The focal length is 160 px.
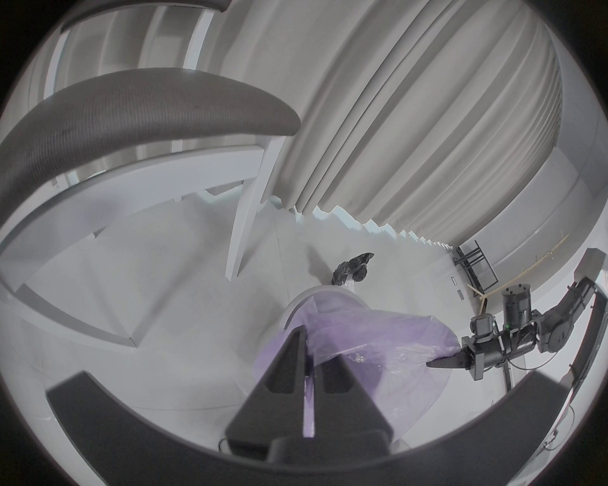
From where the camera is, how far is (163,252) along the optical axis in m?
0.393

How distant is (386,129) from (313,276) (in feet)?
2.108

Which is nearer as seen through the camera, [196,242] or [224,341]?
[224,341]

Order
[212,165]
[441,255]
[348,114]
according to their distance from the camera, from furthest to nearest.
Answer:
1. [441,255]
2. [348,114]
3. [212,165]

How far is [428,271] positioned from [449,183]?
28.28 inches

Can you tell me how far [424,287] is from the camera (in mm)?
964

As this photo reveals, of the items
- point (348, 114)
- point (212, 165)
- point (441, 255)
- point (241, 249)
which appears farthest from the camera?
point (441, 255)

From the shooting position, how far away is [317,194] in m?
0.675

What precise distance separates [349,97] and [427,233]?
1.484 meters

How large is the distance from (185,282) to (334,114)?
2.182ft

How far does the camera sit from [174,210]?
0.482 metres

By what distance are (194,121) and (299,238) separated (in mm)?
614

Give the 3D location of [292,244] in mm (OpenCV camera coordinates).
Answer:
(-44, 2, 651)

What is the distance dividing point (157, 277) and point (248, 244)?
1.003 feet

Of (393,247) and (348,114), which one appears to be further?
(393,247)

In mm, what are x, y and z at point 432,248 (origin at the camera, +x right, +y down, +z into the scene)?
(1447, 52, 1549)

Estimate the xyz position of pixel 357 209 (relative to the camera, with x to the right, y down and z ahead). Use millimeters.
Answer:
(311, -194, 903)

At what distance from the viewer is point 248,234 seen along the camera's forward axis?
0.316 metres

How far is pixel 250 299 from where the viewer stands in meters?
0.448

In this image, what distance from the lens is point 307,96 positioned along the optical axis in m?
0.370

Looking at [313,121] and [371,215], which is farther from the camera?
[371,215]

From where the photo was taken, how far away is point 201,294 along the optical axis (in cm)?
38.8

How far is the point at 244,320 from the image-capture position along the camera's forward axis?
15.97 inches
